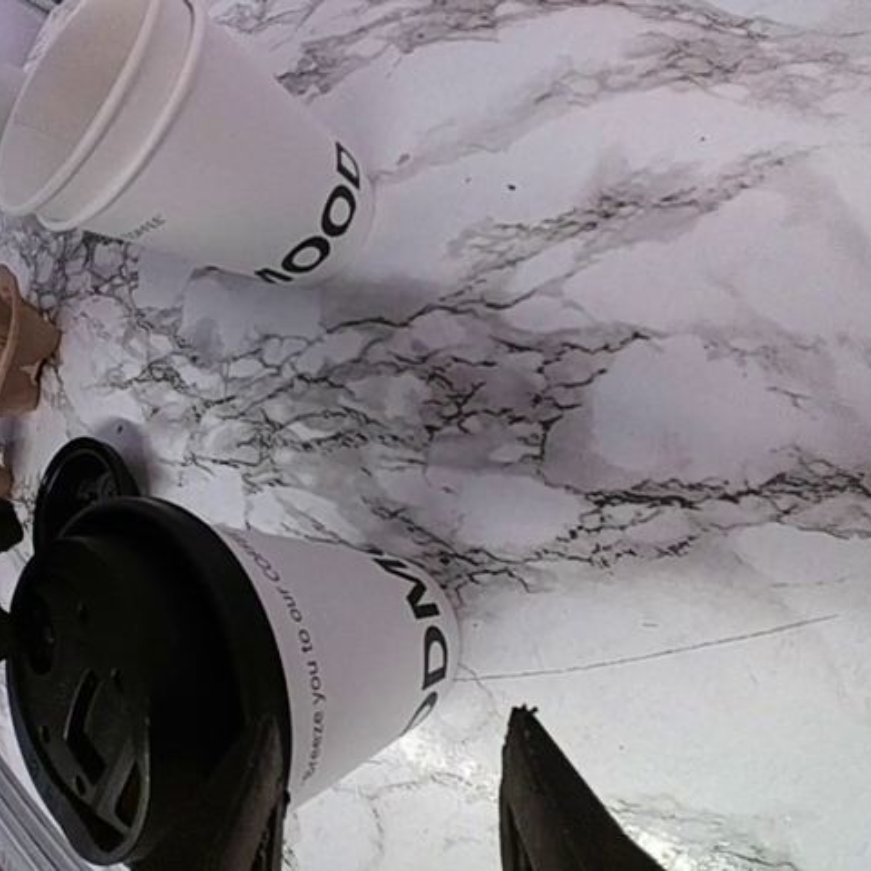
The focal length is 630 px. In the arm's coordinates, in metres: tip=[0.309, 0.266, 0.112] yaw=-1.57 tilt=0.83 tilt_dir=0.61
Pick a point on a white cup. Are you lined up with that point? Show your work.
White cup: pixel (151, 135)
Spot straight below the gripper: (566, 652)
Offset right in the image ≈ -0.065 m
Offset up in the image ≈ 0.138 m
Image right, in the arm's axes = (cos(yaw), sin(yaw)) = (cos(-1.57), sin(-1.57)) = (0.001, -1.000)
Image up, in the arm's axes = (-sin(yaw), cos(yaw)) = (1.000, 0.001)
Move = offset right × image right + offset up × image up = -0.065 × (0.001, -1.000) + 0.138 × (1.000, 0.001) = (0.138, 0.065) m
New position = tip + move = (0.309, 0.266) + (0.138, 0.065) = (0.447, 0.331) m
Length of the move = √(0.138² + 0.065²) = 0.153 m
Lined up (within 0.02 m)? 0.153 ≥ 0.02, so no
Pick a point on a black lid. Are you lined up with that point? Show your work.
Black lid: pixel (86, 472)
Spot straight below the gripper: (566, 652)
Offset right in the image ≈ -0.249 m
Offset up in the image ≈ 0.073 m
Image right, in the arm's axes = (cos(yaw), sin(yaw)) = (cos(-1.57), sin(-1.57)) = (0.001, -1.000)
Image up, in the arm's axes = (-sin(yaw), cos(yaw)) = (1.000, 0.001)
Move = offset right × image right + offset up × image up = -0.249 × (0.001, -1.000) + 0.073 × (1.000, 0.001) = (0.073, 0.249) m
New position = tip + move = (0.309, 0.266) + (0.073, 0.249) = (0.382, 0.515) m
Length of the move = √(0.073² + 0.249²) = 0.259 m
Lined up (within 0.02 m)? 0.259 ≥ 0.02, so no
